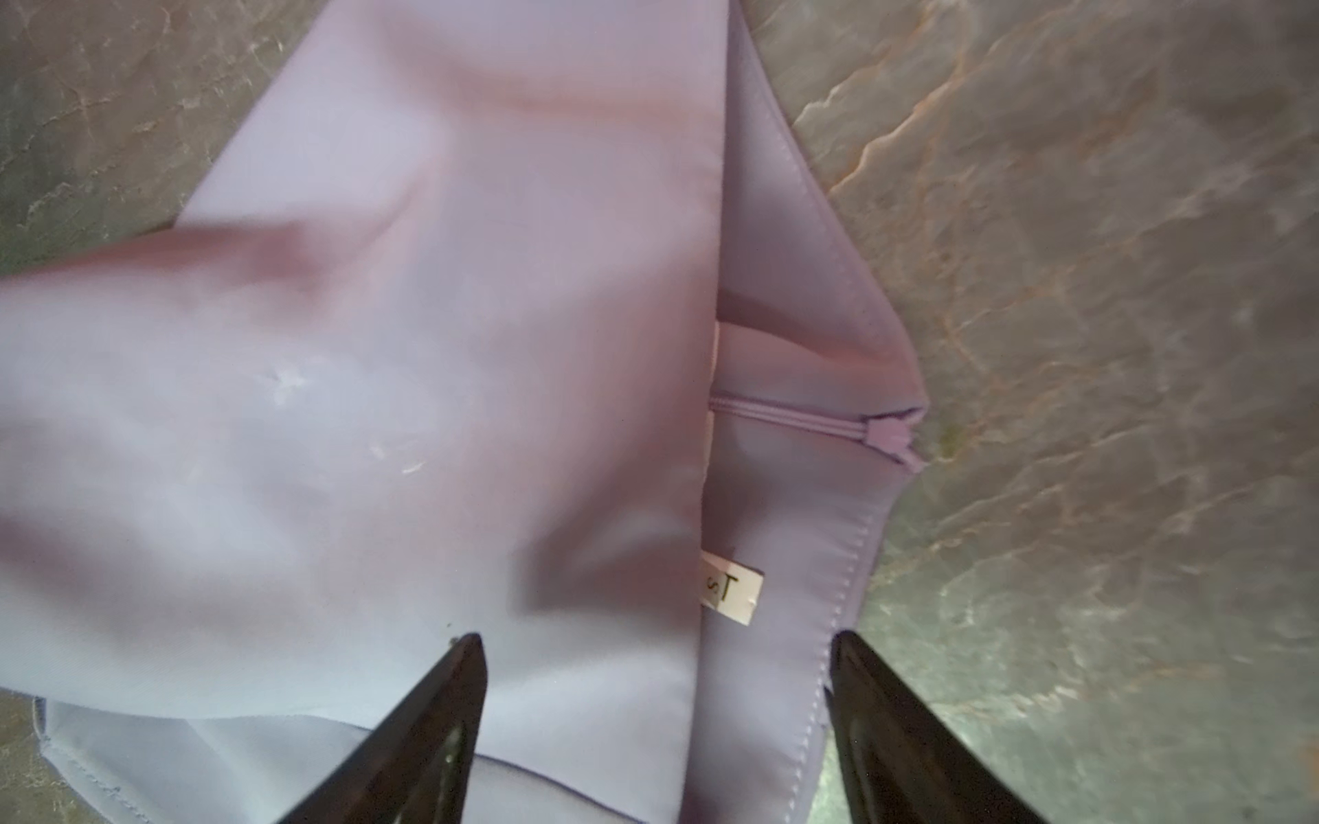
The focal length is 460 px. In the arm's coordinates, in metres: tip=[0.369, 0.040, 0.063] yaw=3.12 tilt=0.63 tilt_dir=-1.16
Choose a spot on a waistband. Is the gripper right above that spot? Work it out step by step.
Waistband: pixel (799, 643)
Where the gripper would land: (682, 625)
Offset right in the picture ~ 0.028 m
Offset up in the picture ~ -0.010 m
Picture right, in the arm's axes = (cos(yaw), sin(yaw)) = (cos(3.12), sin(3.12)) = (-1.000, 0.022)
Picture up, in the arm's axes = (-sin(yaw), cos(yaw)) = (-0.022, -1.000)
Move = offset right * picture right + offset up * picture up = 0.028 * (-1.000, 0.022) + (-0.010) * (-0.022, -1.000) = (-0.028, 0.011) m
New position = tip + move = (0.369, 0.040) + (-0.028, 0.011) = (0.341, 0.051) m
Distance to move = sqrt((-0.028)**2 + 0.011**2) = 0.030 m
Lined up (within 0.02 m)? 0.030 >= 0.02, so no
